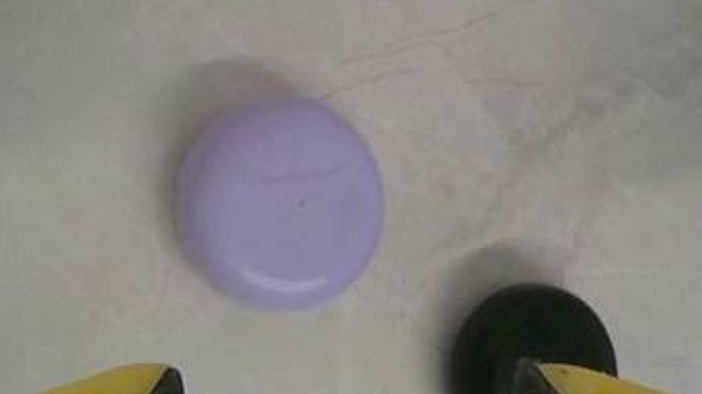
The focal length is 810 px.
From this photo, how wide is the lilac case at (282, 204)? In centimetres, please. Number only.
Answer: 4.9
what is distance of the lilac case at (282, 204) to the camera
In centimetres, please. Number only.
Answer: 18.0
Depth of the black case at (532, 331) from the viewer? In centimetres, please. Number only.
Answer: 20.7
